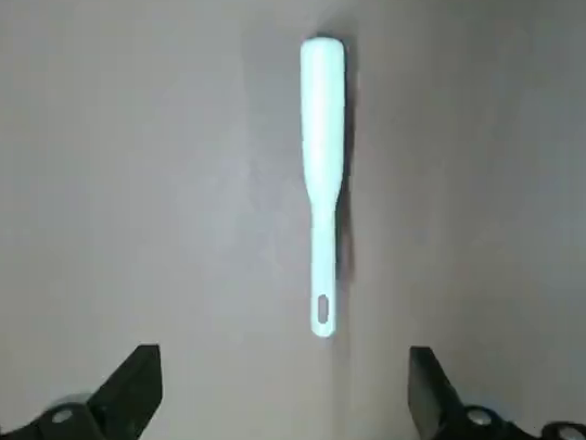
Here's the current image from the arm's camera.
1. Does the surface at (331, 425) lie beyond 40 in of the camera? Yes or no?
no
2. Depth estimate for the spot near (321, 184), please. [inches]
approx. 15.9 in
3. In three-dimensional space, how far apart are the spot near (321, 184) and the surface at (331, 425) (inches)?
approx. 12.8 in
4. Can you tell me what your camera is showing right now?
A long, pale white-green object with a narrower end that has a slot in it lies on a plain greyish surface, with two dark gripper fingers at the bottom corners.
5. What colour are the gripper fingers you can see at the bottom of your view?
Black
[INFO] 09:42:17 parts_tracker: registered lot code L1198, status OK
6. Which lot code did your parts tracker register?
The parts tracker registered lot code L1198.
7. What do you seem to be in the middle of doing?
I seem to be lining up my open gripper to pick up the long, pale object.
